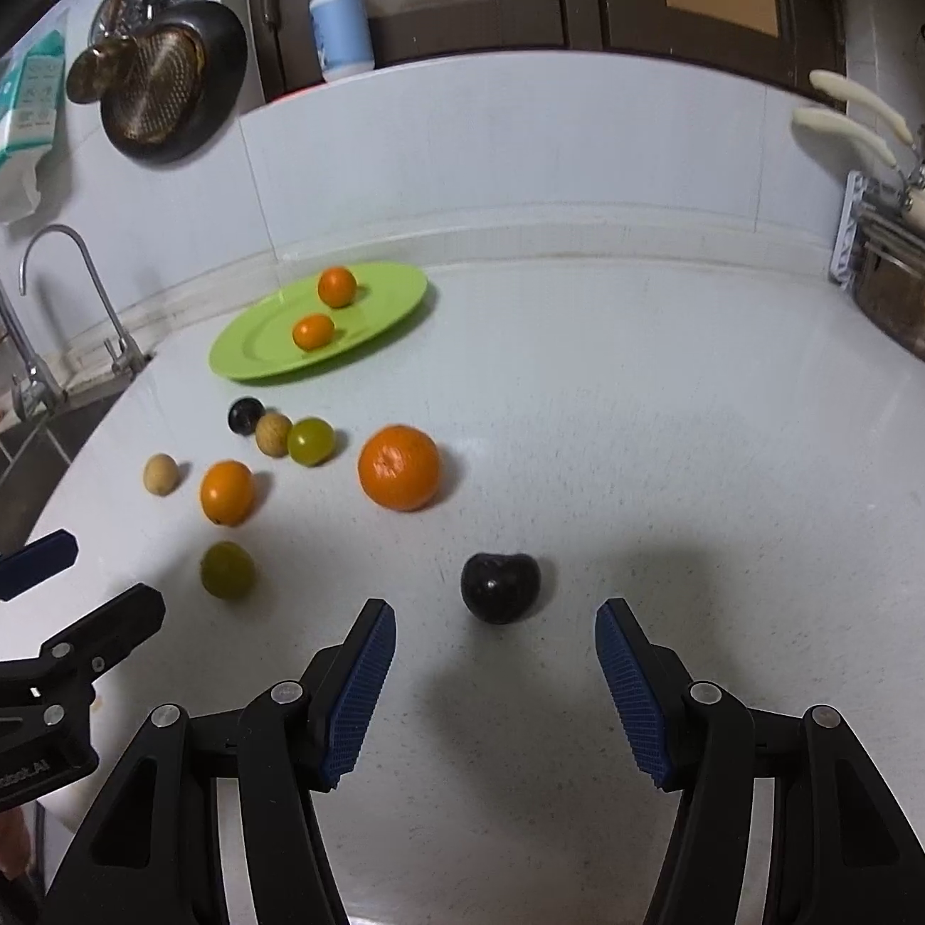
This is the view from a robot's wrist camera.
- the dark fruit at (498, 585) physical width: 2.9 cm.
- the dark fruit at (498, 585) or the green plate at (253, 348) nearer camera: The dark fruit.
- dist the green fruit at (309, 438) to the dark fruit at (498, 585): 14.2 cm.
